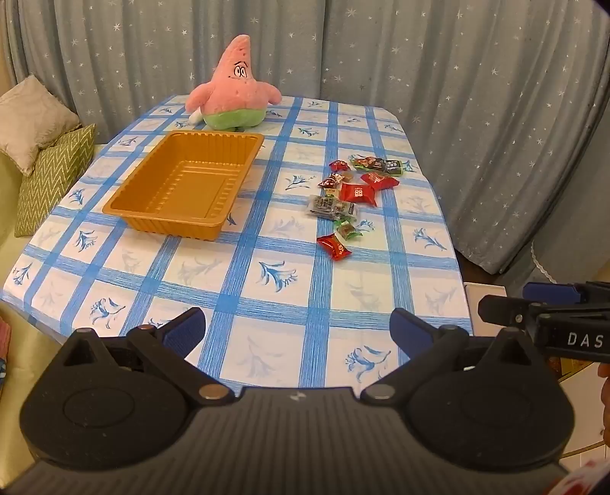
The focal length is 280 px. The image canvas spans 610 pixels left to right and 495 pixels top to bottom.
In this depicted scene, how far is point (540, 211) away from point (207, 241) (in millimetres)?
1409

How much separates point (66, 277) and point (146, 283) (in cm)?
16.0

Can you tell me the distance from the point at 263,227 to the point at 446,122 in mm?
882

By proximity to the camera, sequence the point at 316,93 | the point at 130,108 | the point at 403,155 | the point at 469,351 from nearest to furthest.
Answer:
the point at 469,351
the point at 403,155
the point at 316,93
the point at 130,108

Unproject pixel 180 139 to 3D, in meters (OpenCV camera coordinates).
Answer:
(-0.247, -0.215, 0.536)

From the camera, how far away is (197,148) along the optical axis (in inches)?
21.52

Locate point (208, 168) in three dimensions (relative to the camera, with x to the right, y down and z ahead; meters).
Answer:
(-0.182, -0.148, 0.548)

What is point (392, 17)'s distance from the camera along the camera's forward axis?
65.0 cm

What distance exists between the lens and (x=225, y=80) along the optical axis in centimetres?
56.4

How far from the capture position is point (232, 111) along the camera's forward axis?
59.2 centimetres

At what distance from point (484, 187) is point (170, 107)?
1330 millimetres

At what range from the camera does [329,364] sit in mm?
301

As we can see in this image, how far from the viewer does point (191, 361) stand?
291mm

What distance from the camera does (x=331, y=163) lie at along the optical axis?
57.8 centimetres

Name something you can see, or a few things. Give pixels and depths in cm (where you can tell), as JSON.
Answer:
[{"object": "small snack packets", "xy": [352, 192], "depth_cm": 49.3}, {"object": "cushions", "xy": [45, 152]}, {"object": "tray", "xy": [183, 182], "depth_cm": 51.3}, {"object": "plush toy", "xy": [234, 88], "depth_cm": 56.7}]

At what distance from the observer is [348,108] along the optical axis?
82.3 centimetres

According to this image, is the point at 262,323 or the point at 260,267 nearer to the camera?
the point at 262,323

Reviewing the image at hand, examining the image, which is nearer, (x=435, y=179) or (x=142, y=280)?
(x=142, y=280)
